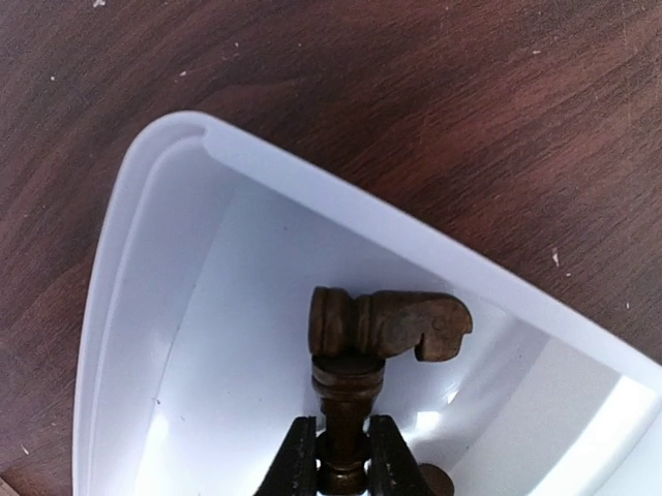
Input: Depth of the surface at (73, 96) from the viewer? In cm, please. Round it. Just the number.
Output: 9
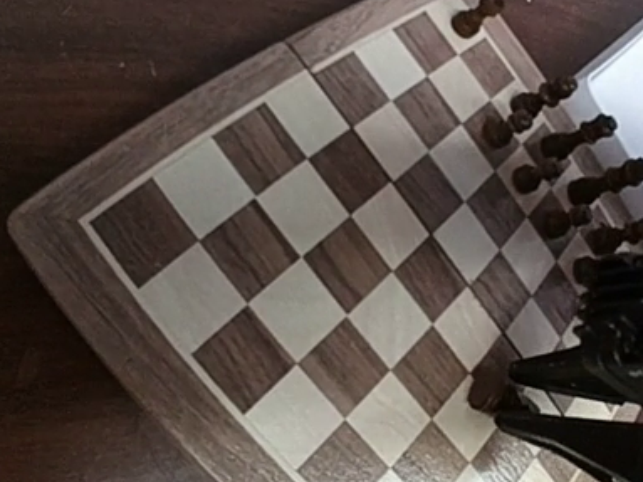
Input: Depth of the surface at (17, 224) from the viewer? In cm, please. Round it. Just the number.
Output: 19
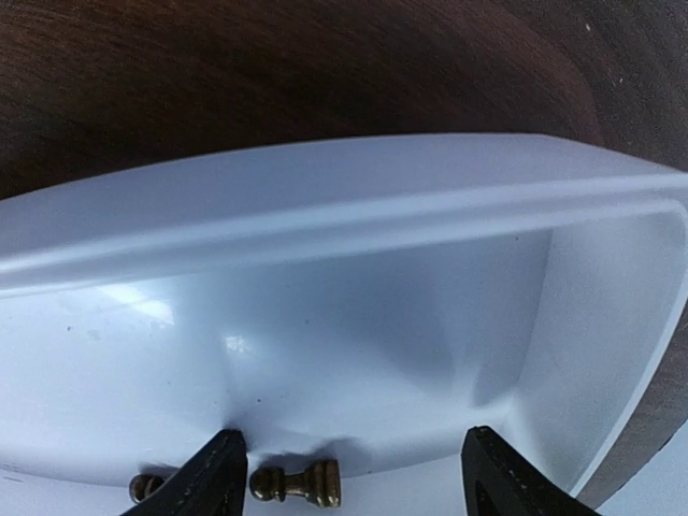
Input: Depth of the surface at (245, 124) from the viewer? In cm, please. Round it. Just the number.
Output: 6
